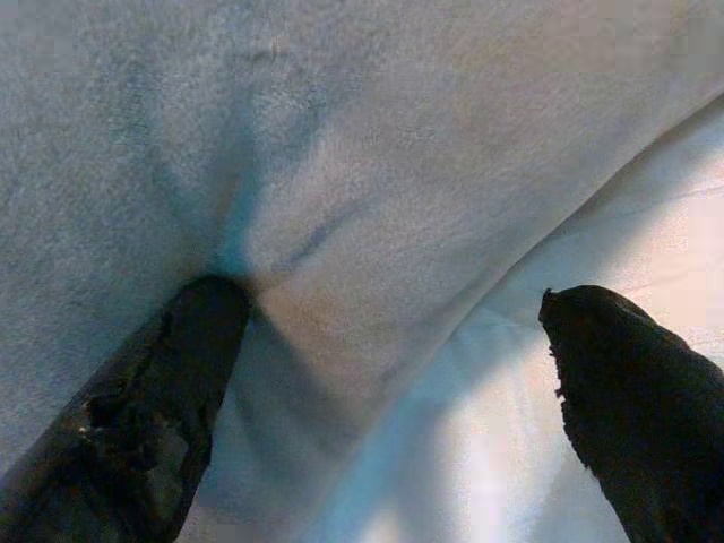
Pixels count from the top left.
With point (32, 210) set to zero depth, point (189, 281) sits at 2 cm.
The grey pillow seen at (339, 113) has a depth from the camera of 8 cm.
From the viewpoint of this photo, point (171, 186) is 8 cm away.
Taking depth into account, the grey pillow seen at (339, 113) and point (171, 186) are 3 cm apart.
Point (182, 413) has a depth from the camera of 7 cm.
